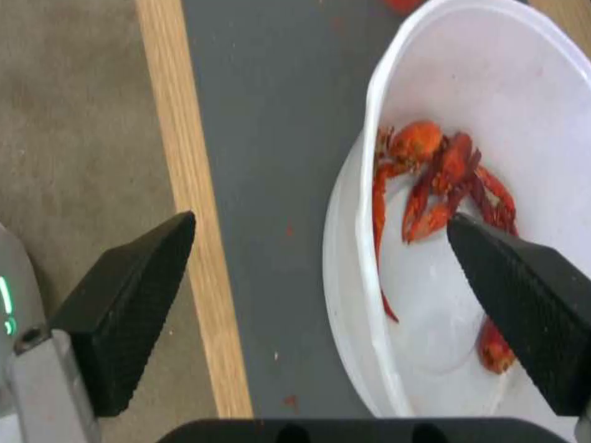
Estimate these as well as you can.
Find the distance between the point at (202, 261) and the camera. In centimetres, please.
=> 19.3 centimetres
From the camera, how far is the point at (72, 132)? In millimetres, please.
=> 899 millimetres
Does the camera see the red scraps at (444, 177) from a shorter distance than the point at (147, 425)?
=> Yes
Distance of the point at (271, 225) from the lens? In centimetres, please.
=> 20.9 centimetres
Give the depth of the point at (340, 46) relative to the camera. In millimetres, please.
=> 255 millimetres
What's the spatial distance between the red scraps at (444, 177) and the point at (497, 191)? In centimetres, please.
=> 5.7 centimetres
